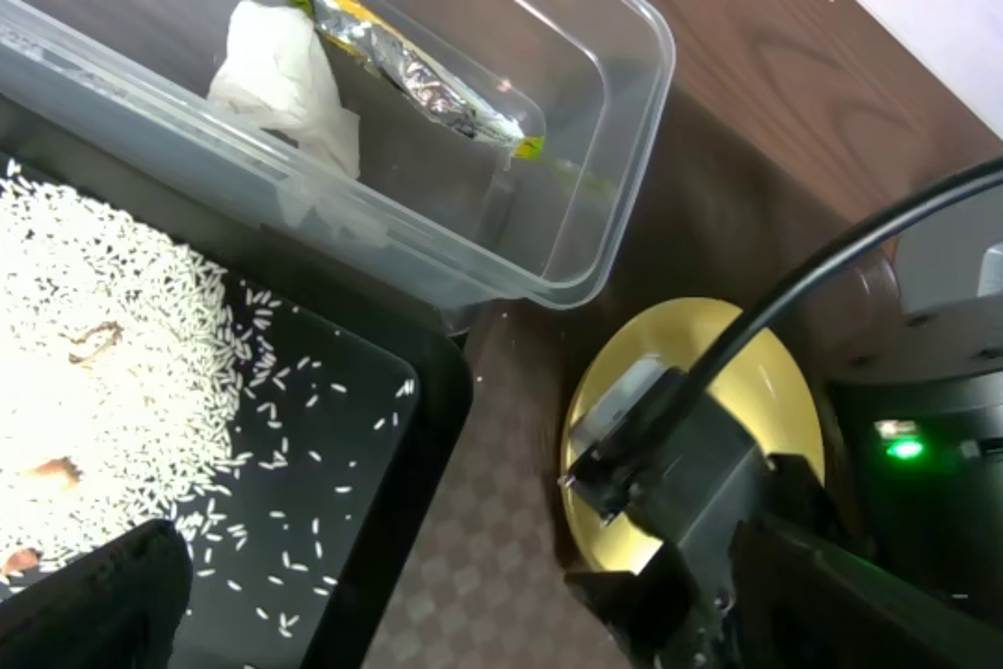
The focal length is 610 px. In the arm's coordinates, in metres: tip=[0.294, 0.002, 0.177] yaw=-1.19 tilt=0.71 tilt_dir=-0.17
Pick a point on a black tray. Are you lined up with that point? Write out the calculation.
Black tray: at (374, 350)
Where the gripper would land, going straight down: (278, 462)
Error right in the image ≈ 0.041 m
Error up in the image ≈ 0.051 m
Image right, in the arm's axes = (cos(yaw), sin(yaw)) = (cos(-1.19), sin(-1.19)) = (0.372, -0.928)
Image up, in the arm's axes = (-sin(yaw), cos(yaw)) = (0.928, 0.372)
Move = error right × image right + error up × image up = 0.041 × (0.372, -0.928) + 0.051 × (0.928, 0.372) = (0.063, -0.019) m
Goal = tip + move = (0.294, 0.002) + (0.063, -0.019) = (0.357, -0.017) m
Distance to move = √(0.063² + (-0.019)²) = 0.066 m
Lined up (within 0.02 m)? 0.066 ≥ 0.02, so no
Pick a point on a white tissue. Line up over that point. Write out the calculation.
White tissue: at (275, 82)
Where the gripper would land, going straight down: (278, 462)
Error right in the image ≈ -0.014 m
Error up in the image ≈ 0.157 m
Image right, in the arm's axes = (cos(yaw), sin(yaw)) = (cos(-1.19), sin(-1.19)) = (0.372, -0.928)
Image up, in the arm's axes = (-sin(yaw), cos(yaw)) = (0.928, 0.372)
Move = error right × image right + error up × image up = -0.014 × (0.372, -0.928) + 0.157 × (0.928, 0.372) = (0.140, 0.071) m
Goal = tip + move = (0.294, 0.002) + (0.140, 0.071) = (0.434, 0.073) m
Distance to move = √(0.140² + 0.071²) = 0.157 m
Lined up before the move (within 0.02 m)? 0.157 ≥ 0.02, so no
